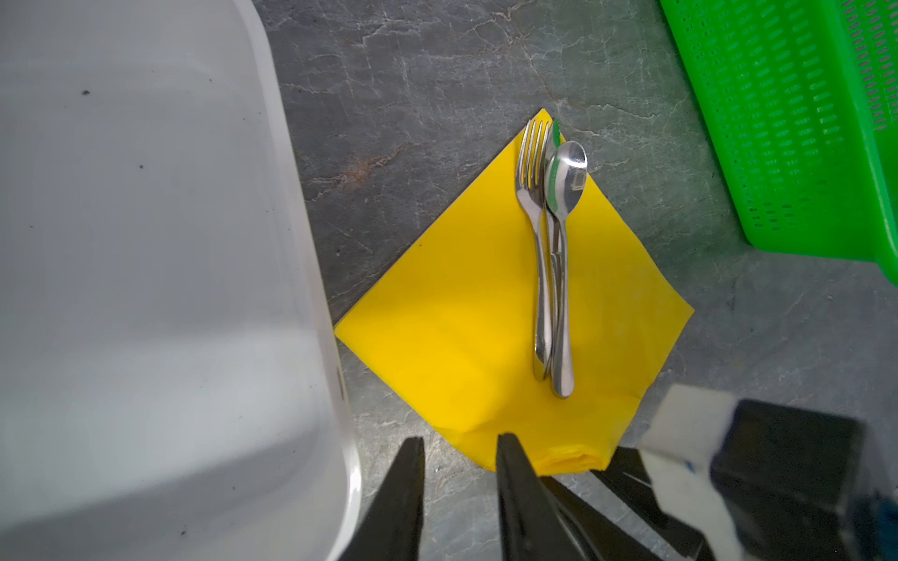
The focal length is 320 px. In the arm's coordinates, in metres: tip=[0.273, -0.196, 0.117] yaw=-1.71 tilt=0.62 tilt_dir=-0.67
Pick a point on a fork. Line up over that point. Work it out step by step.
Fork: pixel (532, 194)
Going straight down, the gripper lands at: (393, 375)
Error right in the image ≈ 0.096 m
Error up in the image ≈ 0.110 m
Image right, in the arm's axes = (cos(yaw), sin(yaw)) = (cos(-1.71), sin(-1.71)) = (-0.139, -0.990)
Image up, in the arm's axes = (-sin(yaw), cos(yaw)) = (0.990, -0.139)
Move = error right × image right + error up × image up = 0.096 × (-0.139, -0.990) + 0.110 × (0.990, -0.139) = (0.096, -0.110) m
New position = tip + move = (0.273, -0.196) + (0.096, -0.110) = (0.369, -0.306) m
Distance to move = √(0.096² + (-0.110)²) = 0.146 m
Lined up before moving (within 0.02 m)? 0.146 ≥ 0.02, so no
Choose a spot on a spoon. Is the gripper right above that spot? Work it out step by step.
Spoon: pixel (564, 194)
Going straight down, the gripper lands at: (393, 375)
Error right in the image ≈ 0.118 m
Error up in the image ≈ 0.110 m
Image right, in the arm's axes = (cos(yaw), sin(yaw)) = (cos(-1.71), sin(-1.71)) = (-0.139, -0.990)
Image up, in the arm's axes = (-sin(yaw), cos(yaw)) = (0.990, -0.139)
Move = error right × image right + error up × image up = 0.118 × (-0.139, -0.990) + 0.110 × (0.990, -0.139) = (0.092, -0.132) m
New position = tip + move = (0.273, -0.196) + (0.092, -0.132) = (0.365, -0.328) m
Distance to move = √(0.092² + (-0.132)²) = 0.161 m
Lined up (within 0.02 m)? 0.161 ≥ 0.02, so no
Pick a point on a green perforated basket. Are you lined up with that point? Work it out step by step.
Green perforated basket: pixel (801, 122)
Going straight down, the gripper lands at: (393, 375)
Error right in the image ≈ 0.267 m
Error up in the image ≈ 0.155 m
Image right, in the arm's axes = (cos(yaw), sin(yaw)) = (cos(-1.71), sin(-1.71)) = (-0.139, -0.990)
Image up, in the arm's axes = (-sin(yaw), cos(yaw)) = (0.990, -0.139)
Move = error right × image right + error up × image up = 0.267 × (-0.139, -0.990) + 0.155 × (0.990, -0.139) = (0.116, -0.286) m
New position = tip + move = (0.273, -0.196) + (0.116, -0.286) = (0.389, -0.482) m
Distance to move = √(0.116² + (-0.286)²) = 0.309 m
Lined up (within 0.02 m)? 0.309 ≥ 0.02, so no
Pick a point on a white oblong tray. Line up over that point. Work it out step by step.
White oblong tray: pixel (145, 243)
Going straight down, the gripper lands at: (393, 375)
Error right in the image ≈ -0.120 m
Error up in the image ≈ 0.069 m
Image right, in the arm's axes = (cos(yaw), sin(yaw)) = (cos(-1.71), sin(-1.71)) = (-0.139, -0.990)
Image up, in the arm's axes = (-sin(yaw), cos(yaw)) = (0.990, -0.139)
Move = error right × image right + error up × image up = -0.120 × (-0.139, -0.990) + 0.069 × (0.990, -0.139) = (0.085, 0.109) m
New position = tip + move = (0.273, -0.196) + (0.085, 0.109) = (0.358, -0.087) m
Distance to move = √(0.085² + 0.109²) = 0.138 m
Lined up before moving (within 0.02 m)? 0.138 ≥ 0.02, so no
